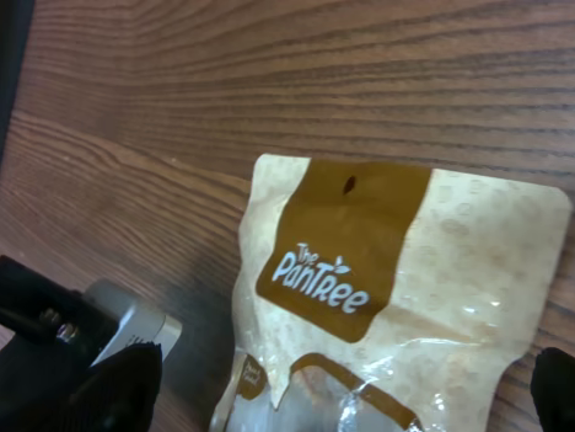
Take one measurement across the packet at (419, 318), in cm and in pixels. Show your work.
Real size ≈ 13.8 cm
Endpoints: (234, 291), (533, 335)
Size in pixels = √((533 − 234)² + (335 − 291)²) = 302 px
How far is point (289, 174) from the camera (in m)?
0.20
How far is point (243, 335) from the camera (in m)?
0.20
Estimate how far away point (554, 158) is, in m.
0.14
